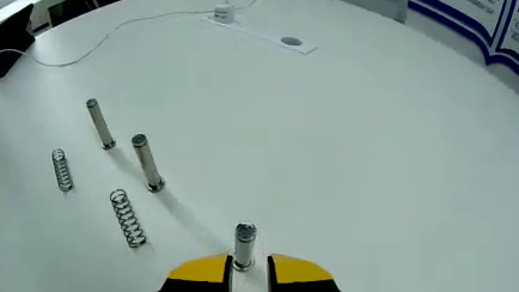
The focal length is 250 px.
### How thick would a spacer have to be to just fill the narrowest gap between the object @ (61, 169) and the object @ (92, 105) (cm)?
Roughly 4.5 centimetres.

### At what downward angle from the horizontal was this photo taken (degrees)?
Roughly 46 degrees.

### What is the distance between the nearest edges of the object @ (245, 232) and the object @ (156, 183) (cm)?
Roughly 8.9 centimetres.

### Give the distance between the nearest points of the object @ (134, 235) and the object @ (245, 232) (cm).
Roughly 7.1 centimetres.

